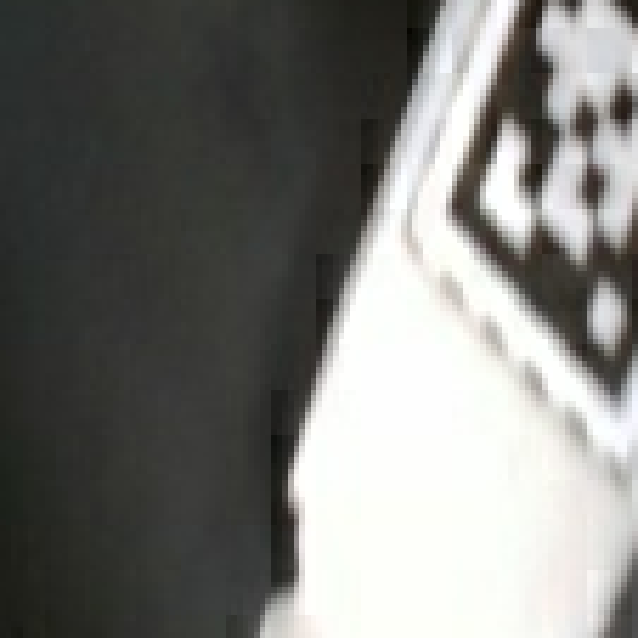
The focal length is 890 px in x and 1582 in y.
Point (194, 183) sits 12 cm from the camera.
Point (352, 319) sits 9 cm from the camera.
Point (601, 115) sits 8 cm from the camera.
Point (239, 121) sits 12 cm from the camera.
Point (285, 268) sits 12 cm from the camera.
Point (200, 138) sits 12 cm from the camera.
